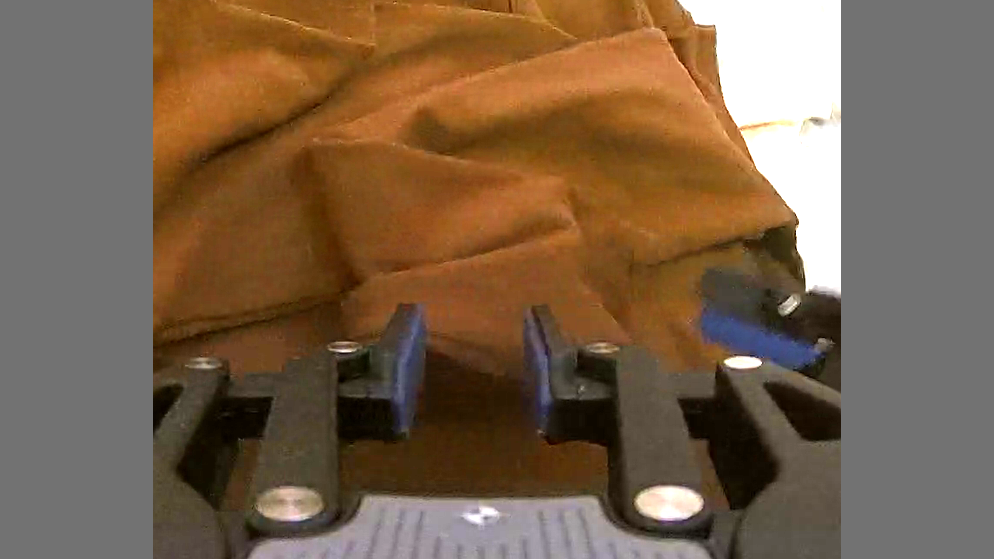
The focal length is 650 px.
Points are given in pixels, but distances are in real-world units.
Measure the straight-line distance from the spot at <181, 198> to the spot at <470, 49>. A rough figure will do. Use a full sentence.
The direct distance between the spot at <181, 198> and the spot at <470, 49> works out to 15 cm.
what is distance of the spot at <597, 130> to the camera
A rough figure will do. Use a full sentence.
The distance from the camera to the spot at <597, 130> is 29 cm.
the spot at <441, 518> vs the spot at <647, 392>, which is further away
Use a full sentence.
Seen from the camera, of the spot at <441, 518> and the spot at <647, 392> the further one is the spot at <647, 392>.
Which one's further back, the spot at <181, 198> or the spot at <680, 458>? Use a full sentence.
Between the spot at <181, 198> and the spot at <680, 458>, the object deeper in the scene is the spot at <181, 198>.
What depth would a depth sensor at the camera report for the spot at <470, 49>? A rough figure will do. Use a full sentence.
The spot at <470, 49> lies at roughly 28 cm from the camera.
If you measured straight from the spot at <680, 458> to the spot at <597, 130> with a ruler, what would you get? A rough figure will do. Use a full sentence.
The Euclidean distance from the spot at <680, 458> to the spot at <597, 130> measures 24 cm.
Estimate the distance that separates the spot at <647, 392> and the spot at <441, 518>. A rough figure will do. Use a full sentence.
The straight-line distance between the spot at <647, 392> and the spot at <441, 518> is 4 cm.
